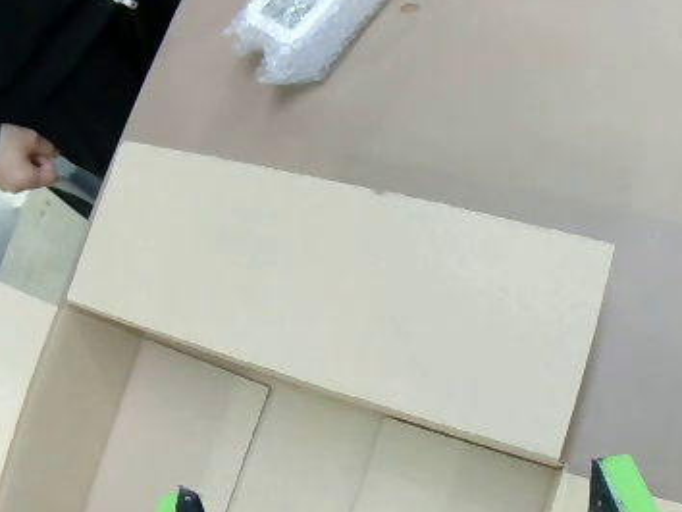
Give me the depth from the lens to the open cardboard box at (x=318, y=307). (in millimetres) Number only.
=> 406
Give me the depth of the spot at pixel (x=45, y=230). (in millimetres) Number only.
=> 1841
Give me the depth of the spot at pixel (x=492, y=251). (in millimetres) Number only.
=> 383
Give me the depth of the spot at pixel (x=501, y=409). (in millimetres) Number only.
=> 359
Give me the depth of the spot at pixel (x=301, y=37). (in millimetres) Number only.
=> 544
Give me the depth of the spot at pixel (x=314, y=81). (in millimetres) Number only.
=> 587
